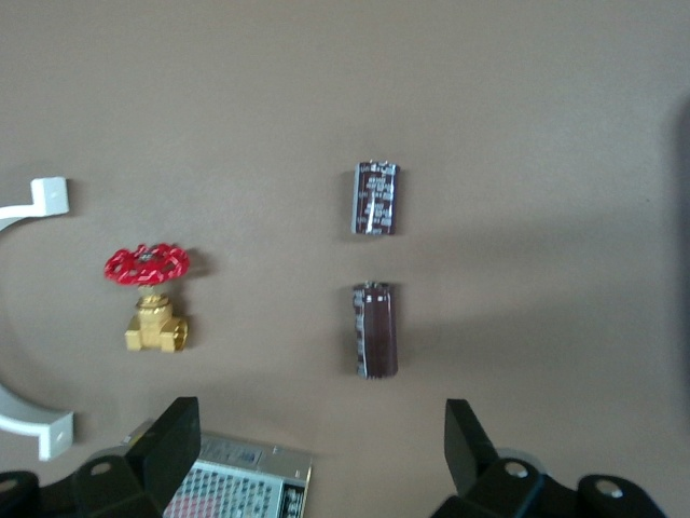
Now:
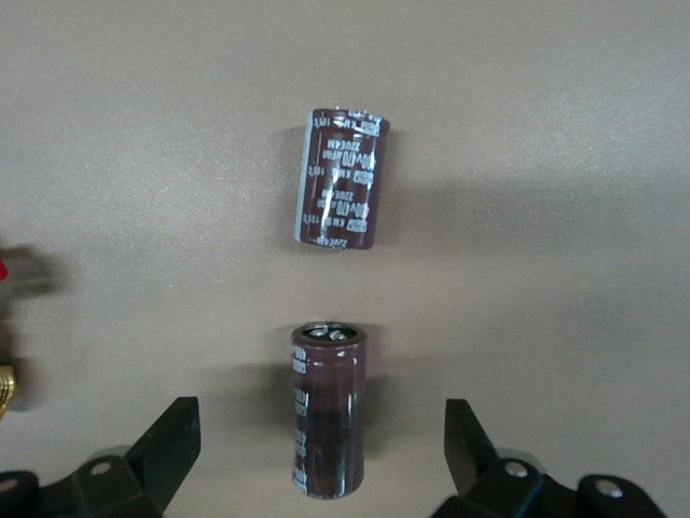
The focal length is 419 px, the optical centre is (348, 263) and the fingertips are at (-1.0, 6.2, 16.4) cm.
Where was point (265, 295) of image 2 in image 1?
[334, 268]
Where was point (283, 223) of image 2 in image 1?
[342, 225]
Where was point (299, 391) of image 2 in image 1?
[358, 316]
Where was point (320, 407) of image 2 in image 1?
[370, 324]
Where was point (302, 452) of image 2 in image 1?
[362, 353]
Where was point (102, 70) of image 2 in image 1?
[238, 148]
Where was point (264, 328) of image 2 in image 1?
[334, 288]
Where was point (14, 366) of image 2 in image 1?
[187, 320]
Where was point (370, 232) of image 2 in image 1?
[393, 225]
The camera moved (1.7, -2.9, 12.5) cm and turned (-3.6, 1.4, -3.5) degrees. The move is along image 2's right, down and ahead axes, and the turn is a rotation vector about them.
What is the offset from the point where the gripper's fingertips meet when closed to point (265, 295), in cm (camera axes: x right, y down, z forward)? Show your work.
Match in image 1: (334, 268)
Lens distortion: small
Without the rotation = (334, 268) rotated by (3.6, -1.4, 3.5) degrees = (324, 240)
Parallax in x = 324 - 265 = 59 px
Pixels from centre = 324 - 348 = -24 px
Depth = (focal length * move right - pixels from centre * move ahead) / parallax = (419 * 1.7 - (-24) * 12.5) / 59 = (712.3 - (-300)) / 59 = 1012.3 / 59 = 17.2 cm
Right of the camera = (x - centre x) * depth / focal length = (265 - 348) * 17.2 / 419 = -3.4 cm
Down from the camera = (y - centre y) * depth / focal length = (295 - 263) * 17.2 / 419 = 1.3 cm
From the fingertips = (right, down, depth) - fingertips = (-3.4, 1.3, 17.2) - (-1.0, 6.2, 16.4) = (-2.4, -4.9, 0.8) cm
Would the fingertips close on that exact spot? no
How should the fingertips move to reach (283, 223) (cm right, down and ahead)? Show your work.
Match in image 1: (342, 225)
Lens distortion: small
Without the rotation = (342, 225) rotated by (3.6, -1.4, 3.5) degrees = (335, 198)
Parallax in x = 335 - 283 = 52 px
Pixels from centre = 335 - 348 = -13 px
Depth = (focal length * move right - pixels from centre * move ahead) / parallax = (419 * 1.7 - (-13) * 12.5) / 52 = (712.3 - (-162.5)) / 52 = 874.8 / 52 = 16.8 cm
Right of the camera = (x - centre x) * depth / focal length = (283 - 348) * 16.8 / 419 = -2.6 cm
Down from the camera = (y - centre y) * depth / focal length = (223 - 263) * 16.8 / 419 = -1.6 cm
From the fingertips = (right, down, depth) - fingertips = (-2.6, -1.6, 16.8) - (-1.0, 6.2, 16.4) = (-1.6, -7.8, 0.4) cm
Would the fingertips close on that exact spot? no
